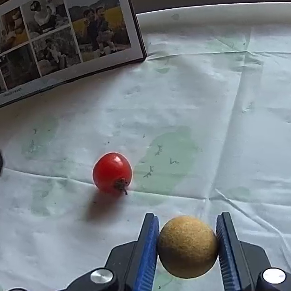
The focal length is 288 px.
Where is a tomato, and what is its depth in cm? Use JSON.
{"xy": [111, 172], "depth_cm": 19.1}
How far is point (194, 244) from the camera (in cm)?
10.6
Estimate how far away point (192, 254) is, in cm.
10.4
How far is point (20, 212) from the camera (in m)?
0.207
